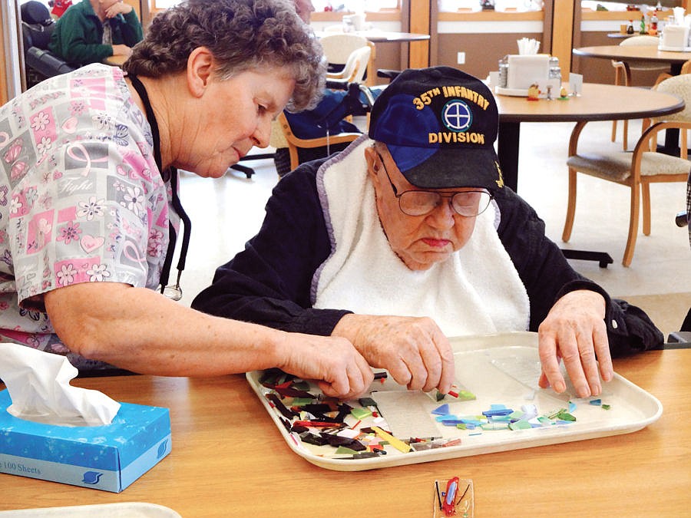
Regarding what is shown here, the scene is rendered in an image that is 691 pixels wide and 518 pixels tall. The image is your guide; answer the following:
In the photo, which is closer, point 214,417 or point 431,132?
point 214,417

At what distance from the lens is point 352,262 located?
1.65 meters

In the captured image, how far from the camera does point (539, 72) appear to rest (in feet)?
13.4

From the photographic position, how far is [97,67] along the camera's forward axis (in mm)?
1300

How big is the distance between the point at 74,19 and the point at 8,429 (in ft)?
20.0

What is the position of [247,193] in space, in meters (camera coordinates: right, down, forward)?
(-0.72, -0.48, 6.07)

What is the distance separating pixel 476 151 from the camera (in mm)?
1462

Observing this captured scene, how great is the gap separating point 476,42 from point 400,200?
966 centimetres

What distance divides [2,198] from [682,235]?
4.63 m

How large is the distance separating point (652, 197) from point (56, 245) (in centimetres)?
554

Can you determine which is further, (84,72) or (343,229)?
(343,229)

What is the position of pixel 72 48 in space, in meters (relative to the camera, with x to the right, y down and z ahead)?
(-2.16, -1.67, 6.55)

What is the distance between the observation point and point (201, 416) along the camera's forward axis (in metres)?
1.17

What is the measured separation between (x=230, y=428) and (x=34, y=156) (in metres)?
0.47

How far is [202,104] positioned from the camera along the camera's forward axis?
1.36 meters

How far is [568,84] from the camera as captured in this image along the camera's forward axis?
4613mm

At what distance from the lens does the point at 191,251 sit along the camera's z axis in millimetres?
4656

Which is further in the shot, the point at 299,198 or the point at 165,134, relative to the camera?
the point at 299,198

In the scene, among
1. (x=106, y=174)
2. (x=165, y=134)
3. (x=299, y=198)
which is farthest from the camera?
(x=299, y=198)

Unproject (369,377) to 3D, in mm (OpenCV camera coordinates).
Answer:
(35, 172, 1197)

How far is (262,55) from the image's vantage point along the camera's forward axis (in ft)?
4.46

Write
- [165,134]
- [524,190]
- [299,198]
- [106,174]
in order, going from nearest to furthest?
[106,174] < [165,134] < [299,198] < [524,190]

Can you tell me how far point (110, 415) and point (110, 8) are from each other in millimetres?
6130
